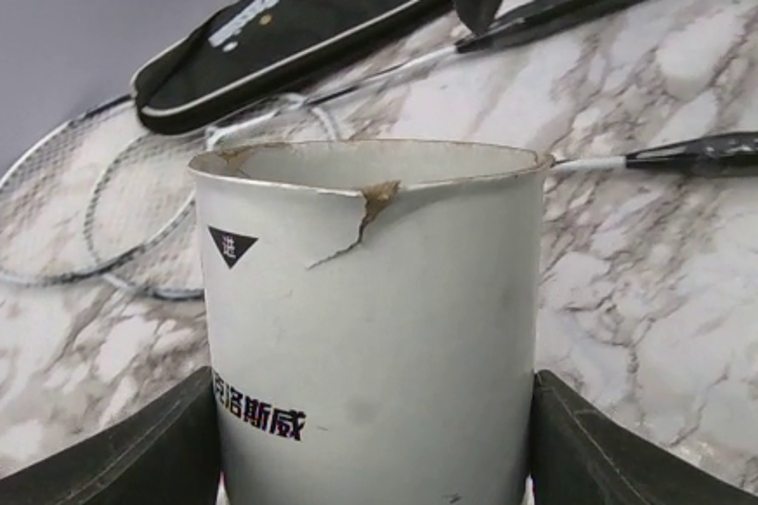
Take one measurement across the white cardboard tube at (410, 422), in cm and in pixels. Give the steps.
Physical size ≈ 5.6 cm
Opposite edges: (221, 422), (526, 422)
Size in the image = 526 − 221 = 305 px
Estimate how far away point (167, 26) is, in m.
0.642
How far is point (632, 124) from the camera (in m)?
0.455
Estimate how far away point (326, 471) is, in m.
0.111
